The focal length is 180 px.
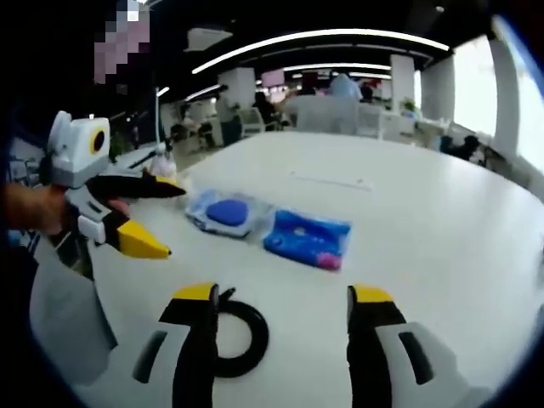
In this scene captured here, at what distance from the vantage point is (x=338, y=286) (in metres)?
0.22

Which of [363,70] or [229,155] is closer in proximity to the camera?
[229,155]

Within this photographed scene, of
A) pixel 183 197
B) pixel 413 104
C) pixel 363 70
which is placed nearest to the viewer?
pixel 183 197

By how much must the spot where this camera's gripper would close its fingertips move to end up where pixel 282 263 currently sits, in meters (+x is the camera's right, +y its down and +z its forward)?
(-0.007, 0.032, 0.139)

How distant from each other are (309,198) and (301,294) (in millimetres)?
238

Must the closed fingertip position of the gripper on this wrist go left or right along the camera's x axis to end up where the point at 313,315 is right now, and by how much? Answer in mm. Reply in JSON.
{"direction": "right", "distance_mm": 30}

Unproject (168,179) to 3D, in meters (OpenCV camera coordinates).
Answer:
(-0.155, -0.038, 0.215)

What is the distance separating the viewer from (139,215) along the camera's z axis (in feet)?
1.43

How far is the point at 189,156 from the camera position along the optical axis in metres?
3.83

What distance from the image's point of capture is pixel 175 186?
0.21 metres

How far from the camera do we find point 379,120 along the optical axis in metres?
1.67

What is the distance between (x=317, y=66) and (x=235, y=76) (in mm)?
2563

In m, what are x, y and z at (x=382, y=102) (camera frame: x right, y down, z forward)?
(3.095, -3.150, 4.100)

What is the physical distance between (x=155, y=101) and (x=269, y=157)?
1.746 ft

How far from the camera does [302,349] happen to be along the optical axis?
155mm

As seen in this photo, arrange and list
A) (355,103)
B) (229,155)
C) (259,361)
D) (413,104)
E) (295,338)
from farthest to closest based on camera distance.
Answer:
(413,104) > (355,103) > (229,155) > (295,338) > (259,361)

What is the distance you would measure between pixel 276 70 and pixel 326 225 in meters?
3.56

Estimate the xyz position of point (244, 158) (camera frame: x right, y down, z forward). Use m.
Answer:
(-0.146, -0.199, 0.712)

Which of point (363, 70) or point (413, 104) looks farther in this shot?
point (363, 70)

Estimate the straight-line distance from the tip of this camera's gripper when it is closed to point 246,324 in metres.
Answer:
0.12

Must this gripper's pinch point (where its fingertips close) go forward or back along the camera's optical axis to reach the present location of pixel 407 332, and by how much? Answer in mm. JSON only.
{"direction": "back", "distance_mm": 81}

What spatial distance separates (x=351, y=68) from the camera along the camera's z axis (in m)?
3.99

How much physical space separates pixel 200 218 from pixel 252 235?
0.14m

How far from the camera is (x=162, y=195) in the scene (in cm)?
20.6

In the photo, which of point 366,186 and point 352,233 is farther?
point 366,186

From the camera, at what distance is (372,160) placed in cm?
57.9

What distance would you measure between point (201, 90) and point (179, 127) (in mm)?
1447
